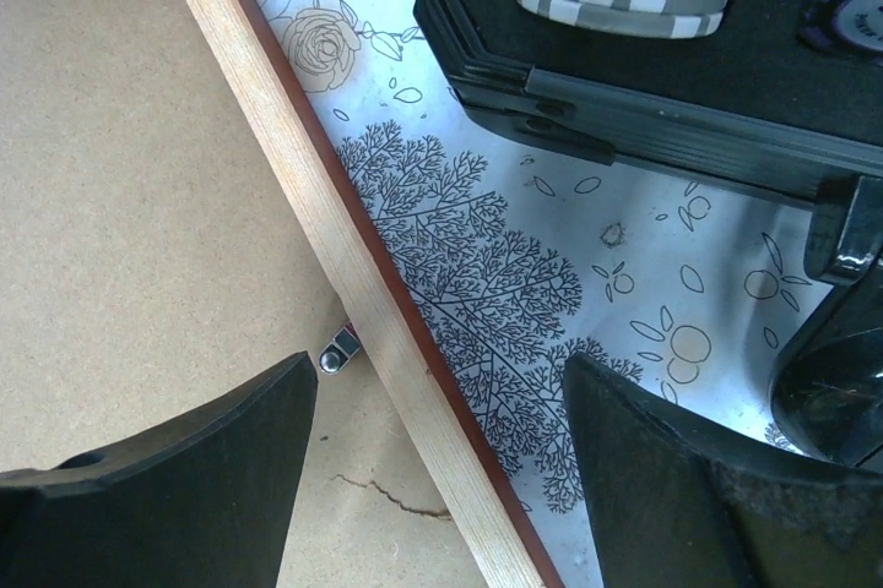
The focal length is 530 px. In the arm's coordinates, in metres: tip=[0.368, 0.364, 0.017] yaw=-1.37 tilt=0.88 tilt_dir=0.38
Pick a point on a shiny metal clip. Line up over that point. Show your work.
Shiny metal clip: pixel (339, 355)
Going straight down, the gripper lands at: (437, 365)
Offset right in the picture ≈ -0.030 m
Offset up in the picture ≈ 0.002 m
Picture right, in the arm's axes = (cos(yaw), sin(yaw)) = (cos(-1.37), sin(-1.37)) = (0.199, -0.980)
Picture up, in the arm's axes = (-sin(yaw), cos(yaw)) = (0.980, 0.199)
Move = offset right × picture right + offset up × picture up = -0.030 × (0.199, -0.980) + 0.002 × (0.980, 0.199) = (-0.004, 0.030) m
New position = tip + move = (0.368, 0.364) + (-0.004, 0.030) = (0.364, 0.394) m
Distance to move = √((-0.004)² + 0.030²) = 0.030 m
Lined up before the move (within 0.02 m)? 0.030 ≥ 0.02, so no
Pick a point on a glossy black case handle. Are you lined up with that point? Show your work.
Glossy black case handle: pixel (854, 361)
Going straight down, the gripper lands at: (437, 365)
Offset right in the picture ≈ 0.094 m
Offset up in the picture ≈ 0.005 m
Picture right, in the arm's axes = (cos(yaw), sin(yaw)) = (cos(-1.37), sin(-1.37)) = (0.199, -0.980)
Picture up, in the arm's axes = (-sin(yaw), cos(yaw)) = (0.980, 0.199)
Move = offset right × picture right + offset up × picture up = 0.094 × (0.199, -0.980) + 0.005 × (0.980, 0.199) = (0.024, -0.091) m
New position = tip + move = (0.368, 0.364) + (0.024, -0.091) = (0.392, 0.273) m
Distance to move = √(0.024² + (-0.091)²) = 0.094 m
Lined up (within 0.02 m)? 0.094 ≥ 0.02, so no
